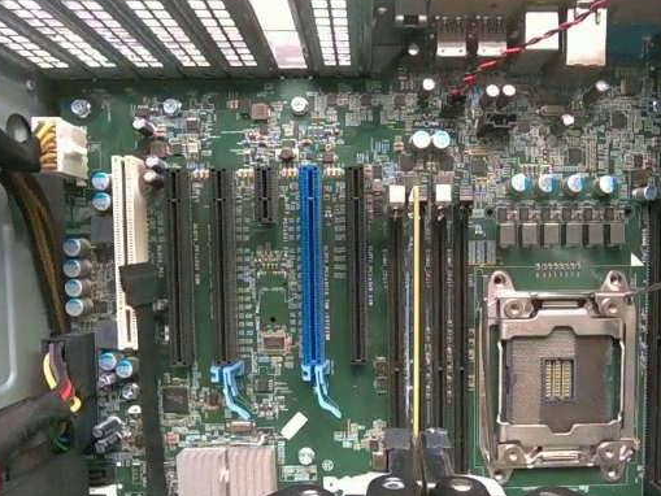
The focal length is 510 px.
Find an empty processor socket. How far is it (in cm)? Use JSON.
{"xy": [556, 368], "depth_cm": 24.4}
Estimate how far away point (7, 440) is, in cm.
17.5
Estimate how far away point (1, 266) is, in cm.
20.7
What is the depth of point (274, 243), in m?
0.240
